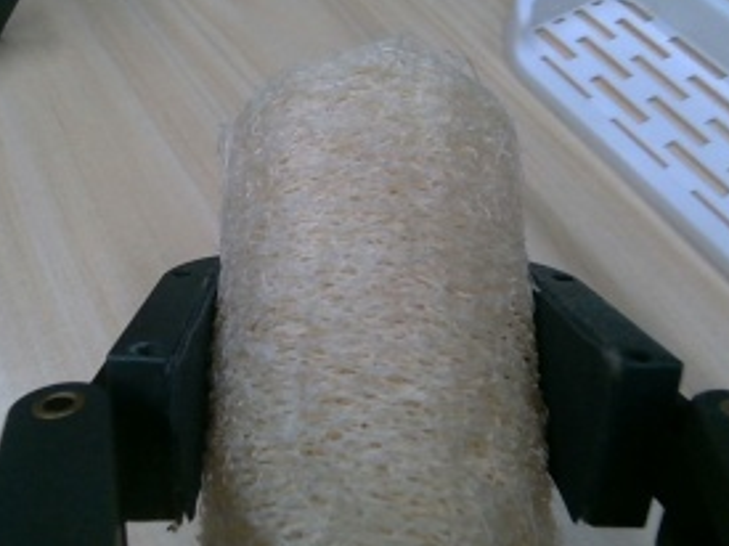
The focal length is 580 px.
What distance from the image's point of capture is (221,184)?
0.538 ft

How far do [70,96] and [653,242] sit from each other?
0.18 metres

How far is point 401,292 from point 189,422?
30 mm

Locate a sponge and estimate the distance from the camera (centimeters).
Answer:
[377, 337], 6.0 centimeters

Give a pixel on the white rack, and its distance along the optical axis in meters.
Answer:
(703, 139), 0.184 meters

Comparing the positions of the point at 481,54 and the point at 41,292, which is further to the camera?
the point at 481,54

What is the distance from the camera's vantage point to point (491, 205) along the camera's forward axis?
2.79 inches

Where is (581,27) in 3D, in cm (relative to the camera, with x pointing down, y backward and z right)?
(-8.5, -20.4, 7.4)

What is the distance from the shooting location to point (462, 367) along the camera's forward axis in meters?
0.06

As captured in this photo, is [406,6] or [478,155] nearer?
[478,155]

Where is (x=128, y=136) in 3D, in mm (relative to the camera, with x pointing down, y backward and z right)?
(-42, -169, -72)

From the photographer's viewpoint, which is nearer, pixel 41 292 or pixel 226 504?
pixel 226 504

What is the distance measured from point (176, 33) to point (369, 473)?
0.18 meters

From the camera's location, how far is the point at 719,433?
63 mm

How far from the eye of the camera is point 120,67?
0.18m

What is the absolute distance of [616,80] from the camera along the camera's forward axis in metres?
0.19

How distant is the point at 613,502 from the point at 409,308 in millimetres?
35

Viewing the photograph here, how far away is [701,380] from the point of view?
151 mm

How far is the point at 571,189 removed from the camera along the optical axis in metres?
0.17
